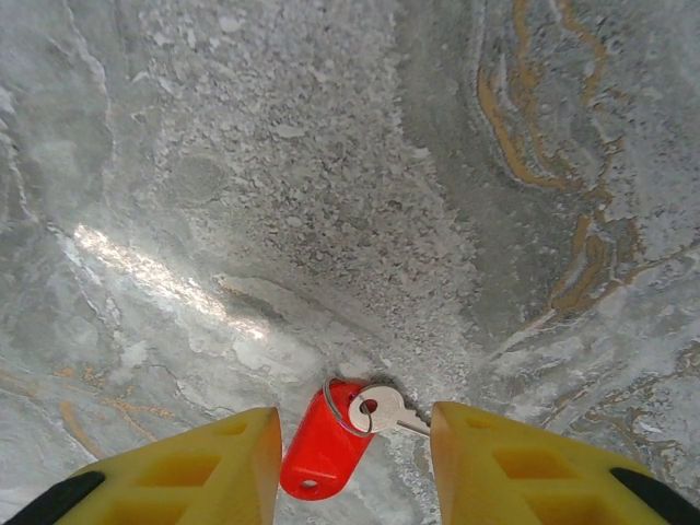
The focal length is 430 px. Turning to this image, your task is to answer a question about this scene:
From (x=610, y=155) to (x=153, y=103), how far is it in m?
0.103

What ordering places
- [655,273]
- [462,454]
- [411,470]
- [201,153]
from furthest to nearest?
[411,470] > [655,273] > [201,153] > [462,454]

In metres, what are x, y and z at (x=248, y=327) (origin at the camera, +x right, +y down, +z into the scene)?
(-0.027, 0.017, 0.112)

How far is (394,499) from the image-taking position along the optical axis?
145 millimetres

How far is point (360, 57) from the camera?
8.7cm

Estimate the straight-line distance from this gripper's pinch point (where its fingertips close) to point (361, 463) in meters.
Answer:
0.052

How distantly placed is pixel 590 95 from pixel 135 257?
11.1 centimetres

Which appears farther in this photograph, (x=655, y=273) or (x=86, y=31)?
(x=655, y=273)

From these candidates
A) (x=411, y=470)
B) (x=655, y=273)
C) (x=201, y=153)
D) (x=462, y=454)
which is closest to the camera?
(x=462, y=454)

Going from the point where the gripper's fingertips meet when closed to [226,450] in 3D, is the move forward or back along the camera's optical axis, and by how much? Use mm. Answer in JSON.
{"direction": "back", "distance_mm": 22}

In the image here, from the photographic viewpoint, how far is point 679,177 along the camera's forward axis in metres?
0.103

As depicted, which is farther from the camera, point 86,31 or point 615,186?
point 615,186

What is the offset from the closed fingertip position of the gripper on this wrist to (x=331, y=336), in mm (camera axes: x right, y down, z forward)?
(-6, -16, 22)

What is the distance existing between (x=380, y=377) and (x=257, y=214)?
0.058 metres

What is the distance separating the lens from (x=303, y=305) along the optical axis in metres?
0.110

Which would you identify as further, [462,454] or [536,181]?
[536,181]

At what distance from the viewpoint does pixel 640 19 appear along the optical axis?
3.46 inches

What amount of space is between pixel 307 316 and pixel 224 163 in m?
0.043

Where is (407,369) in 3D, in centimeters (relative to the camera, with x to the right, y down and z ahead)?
(1.6, 3.0, 12.2)

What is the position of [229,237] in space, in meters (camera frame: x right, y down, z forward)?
(-0.029, -0.006, 0.101)

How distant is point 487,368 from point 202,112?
0.100 m

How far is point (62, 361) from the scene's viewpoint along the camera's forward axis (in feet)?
0.368

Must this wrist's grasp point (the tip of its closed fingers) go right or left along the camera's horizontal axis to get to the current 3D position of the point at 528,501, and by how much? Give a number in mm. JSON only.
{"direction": "right", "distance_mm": 23}

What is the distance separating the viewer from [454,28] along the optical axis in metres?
0.086

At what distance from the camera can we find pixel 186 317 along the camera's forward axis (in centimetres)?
10.9

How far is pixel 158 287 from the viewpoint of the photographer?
0.345 ft

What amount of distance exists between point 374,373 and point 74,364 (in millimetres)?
81
